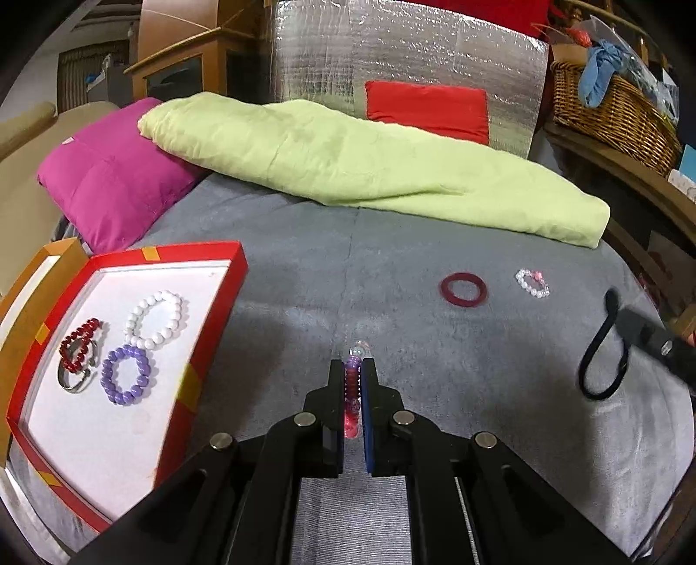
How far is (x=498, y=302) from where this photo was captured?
0.788ft

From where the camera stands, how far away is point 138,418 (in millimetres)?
134

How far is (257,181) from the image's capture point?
354 millimetres

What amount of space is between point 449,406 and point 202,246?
255 millimetres

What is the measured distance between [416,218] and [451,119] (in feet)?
1.893

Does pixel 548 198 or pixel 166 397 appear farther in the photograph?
pixel 548 198

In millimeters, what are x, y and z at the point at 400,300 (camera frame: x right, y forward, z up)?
(48, 239, -2)

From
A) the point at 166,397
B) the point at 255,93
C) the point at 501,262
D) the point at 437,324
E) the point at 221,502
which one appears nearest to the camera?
the point at 221,502

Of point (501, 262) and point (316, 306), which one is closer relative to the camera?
point (316, 306)

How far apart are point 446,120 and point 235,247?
0.777m

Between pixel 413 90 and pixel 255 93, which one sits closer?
pixel 413 90

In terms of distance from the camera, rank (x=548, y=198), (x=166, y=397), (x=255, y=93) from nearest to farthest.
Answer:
(x=166, y=397)
(x=548, y=198)
(x=255, y=93)

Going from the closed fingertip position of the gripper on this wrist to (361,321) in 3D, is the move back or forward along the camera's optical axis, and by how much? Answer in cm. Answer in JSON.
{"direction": "forward", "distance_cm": 9.1}

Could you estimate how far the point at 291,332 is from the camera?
0.692ft

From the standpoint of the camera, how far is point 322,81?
697mm

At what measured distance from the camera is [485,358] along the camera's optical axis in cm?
19.3

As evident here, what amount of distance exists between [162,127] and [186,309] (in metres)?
0.334

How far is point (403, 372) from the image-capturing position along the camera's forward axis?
186mm

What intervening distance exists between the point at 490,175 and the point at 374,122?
0.350 m

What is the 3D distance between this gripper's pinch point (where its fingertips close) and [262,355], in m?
0.090

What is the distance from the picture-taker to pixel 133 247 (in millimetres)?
271

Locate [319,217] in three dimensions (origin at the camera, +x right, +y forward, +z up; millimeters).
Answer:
(-37, 345, 107)

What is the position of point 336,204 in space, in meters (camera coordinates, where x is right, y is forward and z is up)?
(-0.017, 0.370, 0.136)

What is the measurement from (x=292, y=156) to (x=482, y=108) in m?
0.734

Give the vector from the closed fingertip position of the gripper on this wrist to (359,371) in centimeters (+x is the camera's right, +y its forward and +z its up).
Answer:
(0.6, -1.8, 0.3)

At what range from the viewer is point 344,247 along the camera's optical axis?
0.972 feet

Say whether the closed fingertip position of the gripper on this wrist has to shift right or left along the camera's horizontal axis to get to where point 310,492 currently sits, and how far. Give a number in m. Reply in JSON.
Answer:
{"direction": "left", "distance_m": 0.021}
